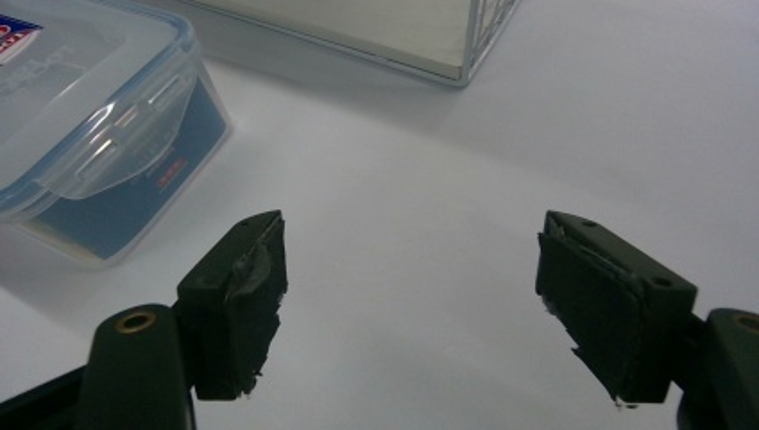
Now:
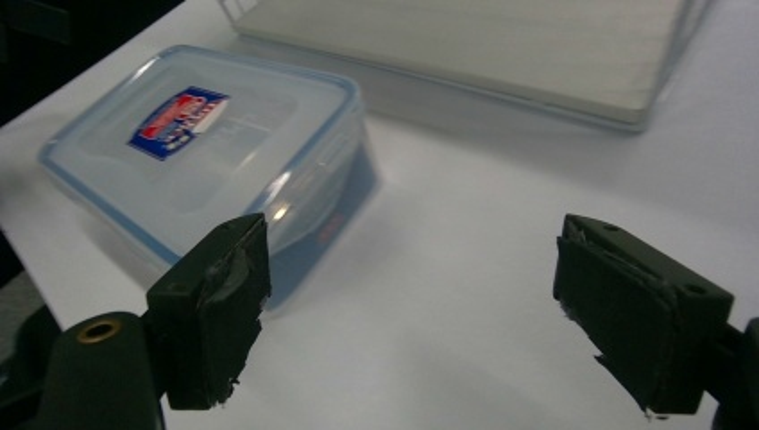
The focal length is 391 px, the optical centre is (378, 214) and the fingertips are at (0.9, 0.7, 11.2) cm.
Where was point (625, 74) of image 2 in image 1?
[452, 35]
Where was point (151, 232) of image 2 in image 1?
out of view
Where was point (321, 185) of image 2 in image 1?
[150, 124]
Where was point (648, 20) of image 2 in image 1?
out of view
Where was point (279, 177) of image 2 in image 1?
[99, 113]
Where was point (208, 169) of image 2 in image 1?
[12, 102]
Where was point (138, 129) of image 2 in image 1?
out of view
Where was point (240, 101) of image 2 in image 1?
[55, 32]
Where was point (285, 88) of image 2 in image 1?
[110, 22]
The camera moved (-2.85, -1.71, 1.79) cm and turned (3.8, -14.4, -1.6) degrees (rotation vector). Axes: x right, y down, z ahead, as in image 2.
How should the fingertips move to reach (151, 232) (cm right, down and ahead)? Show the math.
Same point in image 1: out of view, so can't triangulate
Depth ≈ 17.0 cm
Right of the camera = (x - centre x) · depth / focal length = (151 - 378) · 17.0 / 391 = -9.9 cm
Down from the camera = (y - centre y) · depth / focal length = (232 - 214) · 17.0 / 391 = 0.8 cm
From the fingertips = (right, down, depth) - fingertips = (-9.9, 0.8, 17.0) - (0.9, 0.7, 11.2) = (-10.8, 0.1, 5.8) cm
Would closing now pinch that exact spot? no
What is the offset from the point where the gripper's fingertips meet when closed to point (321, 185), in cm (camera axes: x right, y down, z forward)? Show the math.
Same point in image 1: (150, 124)
Lens distortion: small
Without the rotation = (150, 124) rotated by (-3.8, 14.4, 1.6) degrees = (271, 154)
Shift in x = 271 - 321 = -50 px
Pixels from centre = 271 - 378 = -107 px
Depth = (focal length · move right - pixels from centre · move ahead) / shift = (391 · (-2.85) - (-107) · 1.79) / (-50) = (-1114.35 - (-191.53)) / (-50) = -922.82 / (-50) = 18.5 cm
Right of the camera = (x - centre x) · depth / focal length = (321 - 378) · 18.5 / 391 = -2.7 cm
Down from the camera = (y - centre y) · depth / focal length = (185 - 214) · 18.5 / 391 = -1.4 cm
From the fingertips = (right, down, depth) - fingertips = (-2.7, -1.4, 18.5) - (0.9, 0.7, 11.2) = (-3.6, -2.1, 7.3) cm
Would closing now pinch that exact spot? no
